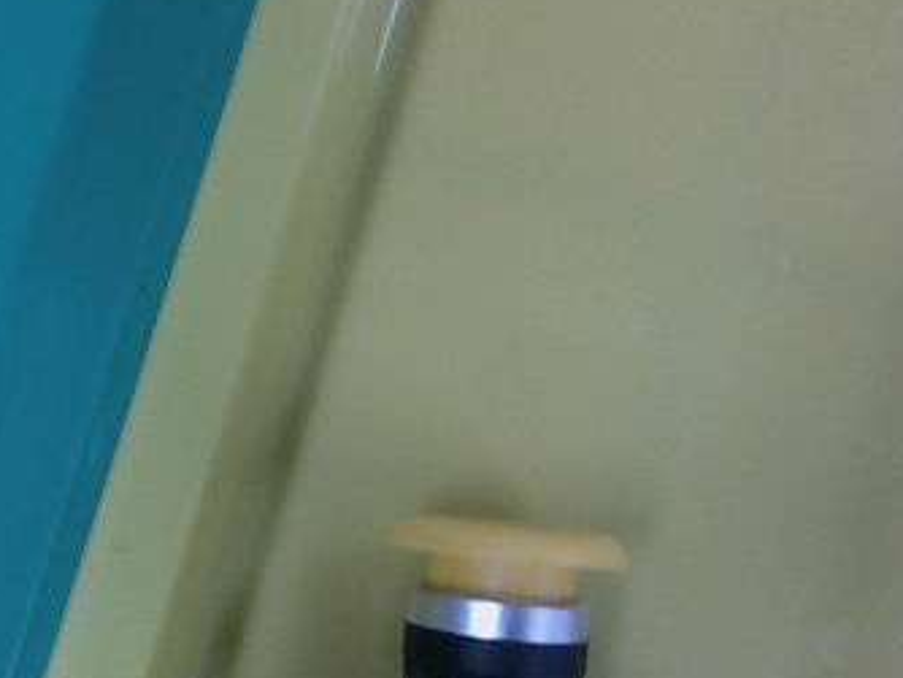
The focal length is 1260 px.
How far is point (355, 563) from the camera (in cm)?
21.7
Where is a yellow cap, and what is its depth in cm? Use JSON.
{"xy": [477, 557], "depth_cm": 19.3}
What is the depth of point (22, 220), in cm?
21.5
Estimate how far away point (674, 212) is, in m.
0.228
